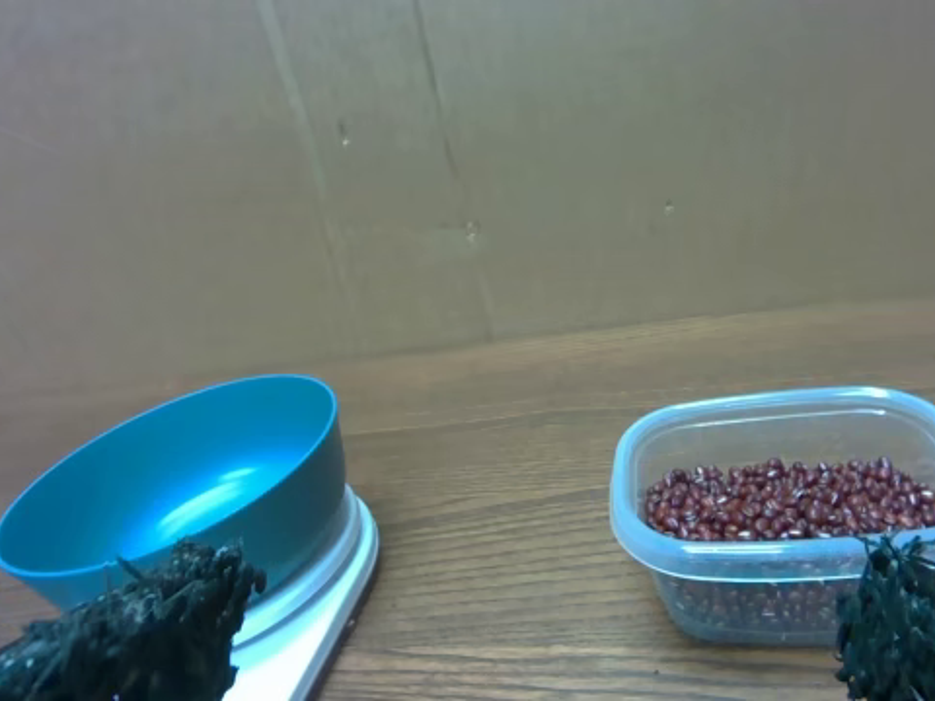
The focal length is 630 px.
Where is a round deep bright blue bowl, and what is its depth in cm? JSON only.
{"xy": [215, 470], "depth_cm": 40.9}
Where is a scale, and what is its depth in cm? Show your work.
Pixel: (297, 624)
Edge pixels: (279, 588), (345, 630)
Size in pixels = √((345 - 279)² + (630 - 588)²) = 78 px
Real size ≈ 4.0 cm
Distance from the camera = focal length · real size / size in pixels = 630 · 4.0 / 78 = 32.3 cm
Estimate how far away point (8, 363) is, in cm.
75.9
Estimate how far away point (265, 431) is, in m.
0.410
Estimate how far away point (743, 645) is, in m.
0.289
